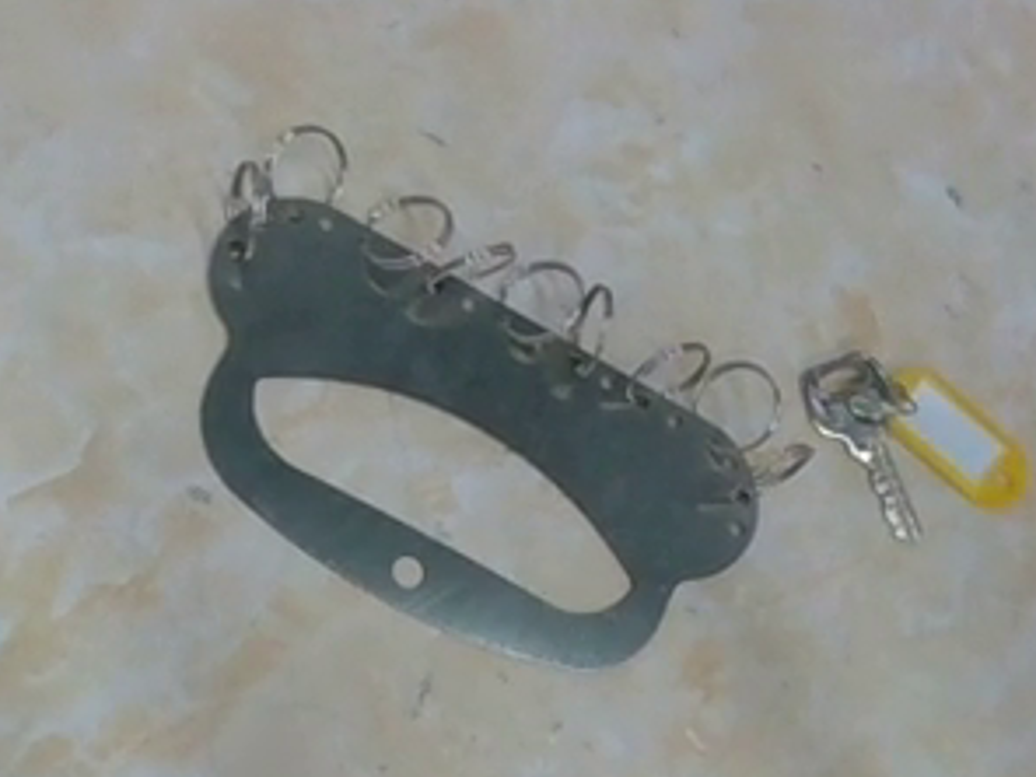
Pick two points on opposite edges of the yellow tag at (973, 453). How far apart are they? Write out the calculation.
Real size ≈ 4.2 cm
Edges: (904, 396), (1020, 492)
Size in the image = √((1020 - 904)² + (492 - 396)²) = 151 px
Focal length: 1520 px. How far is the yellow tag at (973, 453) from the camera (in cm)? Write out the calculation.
Distance from the camera = focal length × real size / size in the image = 1520 × 4.2 / 151 = 42.3 cm
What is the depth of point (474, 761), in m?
0.353
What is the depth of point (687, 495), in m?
0.387
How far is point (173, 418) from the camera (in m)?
0.351
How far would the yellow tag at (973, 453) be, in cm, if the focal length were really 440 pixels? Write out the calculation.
Distance from the camera = focal length × real size / size in the image = 440 × 4.2 / 151 = 12.2 cm
